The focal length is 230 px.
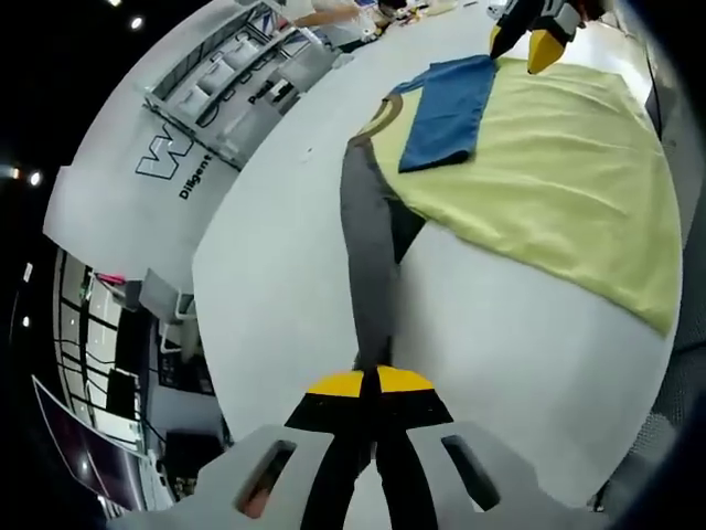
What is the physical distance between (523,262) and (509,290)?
0.02 metres

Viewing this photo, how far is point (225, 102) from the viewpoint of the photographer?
1802 mm

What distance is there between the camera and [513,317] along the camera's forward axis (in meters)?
0.13

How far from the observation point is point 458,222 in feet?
0.58

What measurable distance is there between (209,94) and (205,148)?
26.57 inches

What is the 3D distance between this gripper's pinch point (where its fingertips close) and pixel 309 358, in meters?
0.12

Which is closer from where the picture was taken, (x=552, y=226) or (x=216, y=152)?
(x=552, y=226)

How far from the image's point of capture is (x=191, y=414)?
1.25 meters

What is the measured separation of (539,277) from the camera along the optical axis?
126 millimetres

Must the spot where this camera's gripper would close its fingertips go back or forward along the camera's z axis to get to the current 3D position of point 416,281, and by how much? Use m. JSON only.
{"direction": "forward", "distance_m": 0.062}

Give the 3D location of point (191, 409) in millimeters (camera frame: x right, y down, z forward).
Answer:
(-1354, 1168, 1253)

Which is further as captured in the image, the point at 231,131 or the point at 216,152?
the point at 216,152

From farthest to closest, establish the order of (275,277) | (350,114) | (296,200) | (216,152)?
(216,152) > (350,114) > (296,200) > (275,277)

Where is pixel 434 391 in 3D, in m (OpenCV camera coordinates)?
(0.030, 0.050, 0.080)

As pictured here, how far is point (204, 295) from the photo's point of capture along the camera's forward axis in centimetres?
52.1

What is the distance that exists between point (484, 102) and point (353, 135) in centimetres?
22.6

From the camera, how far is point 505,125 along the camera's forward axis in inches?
7.16

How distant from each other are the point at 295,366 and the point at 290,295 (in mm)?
89

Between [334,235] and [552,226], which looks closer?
[552,226]

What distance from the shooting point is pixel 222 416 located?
4.774 ft

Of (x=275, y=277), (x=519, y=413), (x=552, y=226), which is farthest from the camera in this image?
(x=275, y=277)

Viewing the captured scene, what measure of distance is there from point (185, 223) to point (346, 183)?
2.51 meters

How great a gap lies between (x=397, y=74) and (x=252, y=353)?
60.8 centimetres

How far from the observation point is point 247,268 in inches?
15.44

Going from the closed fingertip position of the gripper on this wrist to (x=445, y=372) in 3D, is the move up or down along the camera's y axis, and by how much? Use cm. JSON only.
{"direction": "down", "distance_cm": 2.5}

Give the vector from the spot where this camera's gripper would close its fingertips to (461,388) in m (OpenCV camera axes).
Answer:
(0.072, 0.033, 0.006)

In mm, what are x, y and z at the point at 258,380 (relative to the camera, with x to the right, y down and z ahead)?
(-130, 150, 257)
